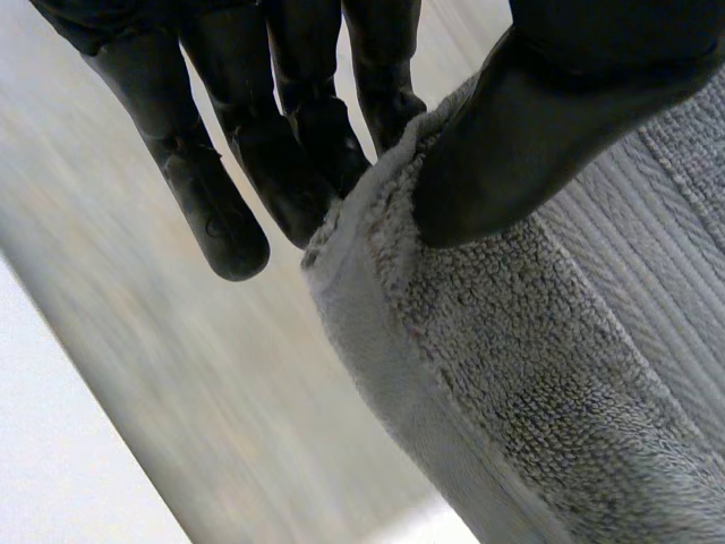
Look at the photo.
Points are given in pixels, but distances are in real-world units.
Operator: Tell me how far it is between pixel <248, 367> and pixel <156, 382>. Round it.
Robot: Roughly 0.10 metres.
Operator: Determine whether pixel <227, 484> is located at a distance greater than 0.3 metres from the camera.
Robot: Yes.
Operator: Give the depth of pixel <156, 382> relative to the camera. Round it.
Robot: Roughly 0.50 metres.
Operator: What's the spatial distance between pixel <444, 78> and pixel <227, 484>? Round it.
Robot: Roughly 0.53 metres.
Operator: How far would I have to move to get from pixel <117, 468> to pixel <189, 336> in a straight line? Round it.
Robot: Roughly 0.15 metres.
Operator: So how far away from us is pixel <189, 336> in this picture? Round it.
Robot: Roughly 0.50 metres.
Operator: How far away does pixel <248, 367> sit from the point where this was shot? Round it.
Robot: Roughly 0.50 metres.
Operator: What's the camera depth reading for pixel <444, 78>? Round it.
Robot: Roughly 0.51 metres.
